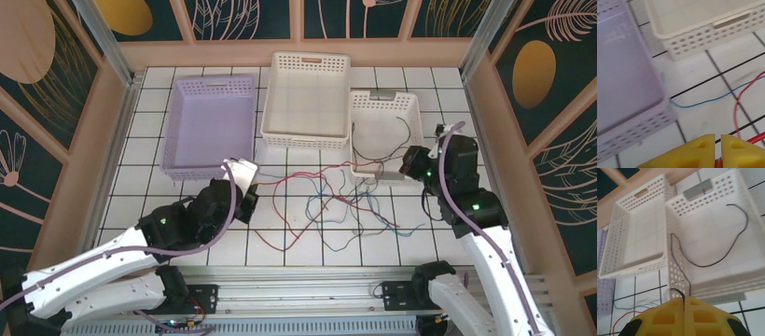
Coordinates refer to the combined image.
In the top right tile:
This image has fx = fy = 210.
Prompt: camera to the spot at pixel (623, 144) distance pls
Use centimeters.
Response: 31.8

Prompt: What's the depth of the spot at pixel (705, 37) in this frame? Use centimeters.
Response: 36.1

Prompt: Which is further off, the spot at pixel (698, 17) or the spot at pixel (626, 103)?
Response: spot at pixel (698, 17)

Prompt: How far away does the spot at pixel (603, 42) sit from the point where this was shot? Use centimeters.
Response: 46.5

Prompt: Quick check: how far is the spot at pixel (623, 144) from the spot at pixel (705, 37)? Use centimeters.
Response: 20.9

